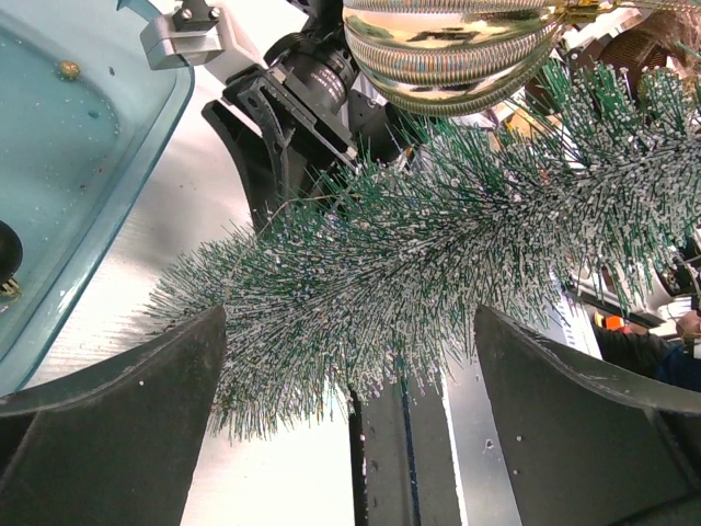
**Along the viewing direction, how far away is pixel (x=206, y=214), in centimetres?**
around 39.3 centimetres

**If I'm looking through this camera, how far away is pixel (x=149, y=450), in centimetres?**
around 9.5 centimetres

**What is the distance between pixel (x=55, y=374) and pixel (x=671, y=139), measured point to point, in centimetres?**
around 34.4 centimetres

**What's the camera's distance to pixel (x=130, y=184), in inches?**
around 10.6 inches

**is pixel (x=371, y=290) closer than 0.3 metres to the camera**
yes

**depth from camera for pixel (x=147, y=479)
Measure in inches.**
around 3.7 inches

